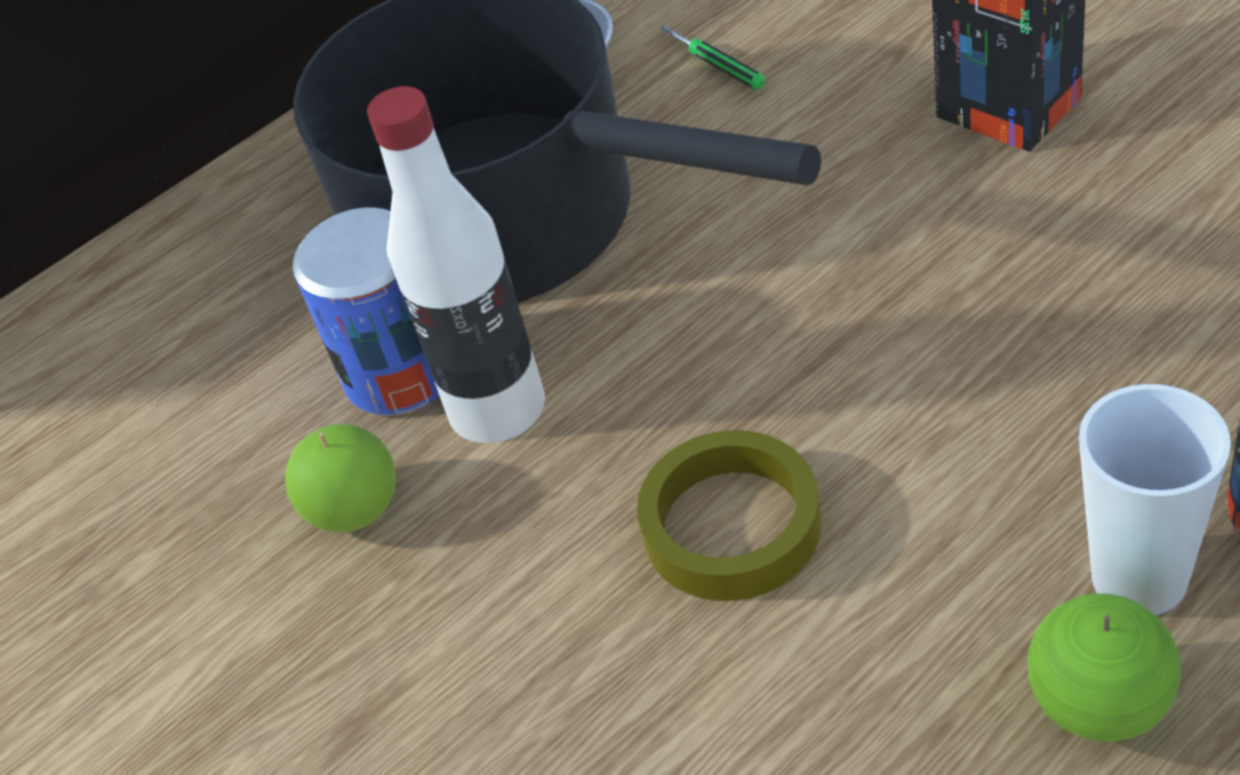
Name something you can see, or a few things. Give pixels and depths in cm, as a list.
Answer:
- pot (500, 108): 120.1 cm
- bottle (454, 280): 90.6 cm

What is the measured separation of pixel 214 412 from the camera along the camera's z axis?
1060mm

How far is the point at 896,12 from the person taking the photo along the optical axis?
3.984ft

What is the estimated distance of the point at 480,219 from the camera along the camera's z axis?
0.908 m

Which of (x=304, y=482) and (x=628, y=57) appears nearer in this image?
(x=304, y=482)

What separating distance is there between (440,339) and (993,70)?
39.6 centimetres

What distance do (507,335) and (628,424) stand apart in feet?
0.312

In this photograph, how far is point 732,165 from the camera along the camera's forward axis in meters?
0.939

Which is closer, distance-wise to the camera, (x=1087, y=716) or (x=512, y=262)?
(x=1087, y=716)

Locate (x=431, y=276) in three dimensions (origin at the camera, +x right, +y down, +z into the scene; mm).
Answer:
(-100, -59, 903)

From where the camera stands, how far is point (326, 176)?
1.042m

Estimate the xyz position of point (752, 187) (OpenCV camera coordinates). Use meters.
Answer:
(0.087, -0.132, 1.116)

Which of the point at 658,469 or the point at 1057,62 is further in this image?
the point at 1057,62

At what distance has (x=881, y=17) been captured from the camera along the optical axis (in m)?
1.213

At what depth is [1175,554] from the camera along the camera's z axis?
0.808 m

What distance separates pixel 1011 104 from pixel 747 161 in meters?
0.236

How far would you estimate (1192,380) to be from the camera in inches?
37.35

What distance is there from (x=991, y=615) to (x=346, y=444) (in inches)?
14.24
